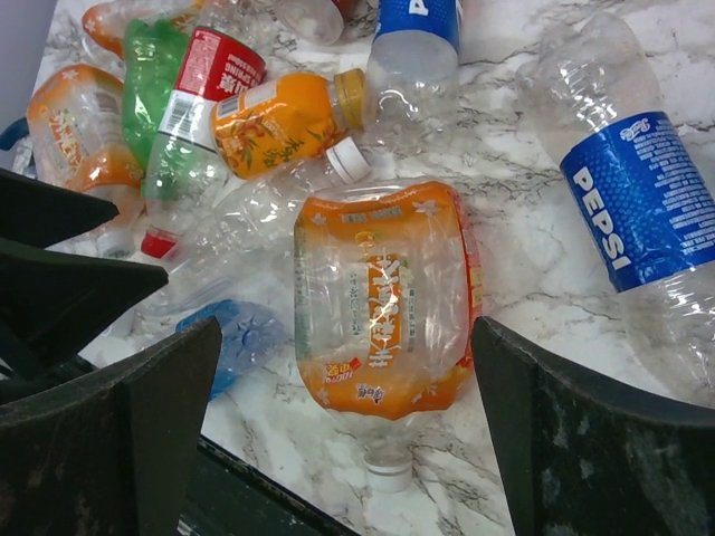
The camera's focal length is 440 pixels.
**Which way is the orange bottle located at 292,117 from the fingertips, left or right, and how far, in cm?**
4.2 cm to the left.

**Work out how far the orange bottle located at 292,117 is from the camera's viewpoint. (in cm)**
30.7 cm.

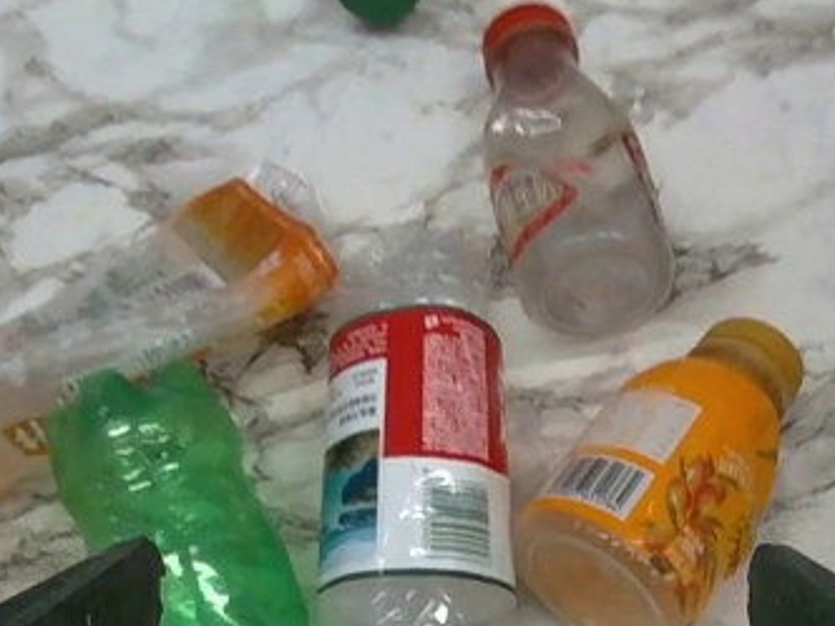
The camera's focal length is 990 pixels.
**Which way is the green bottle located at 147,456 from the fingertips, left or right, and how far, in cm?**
10.2 cm to the left.

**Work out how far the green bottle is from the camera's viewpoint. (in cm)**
30.6 cm.

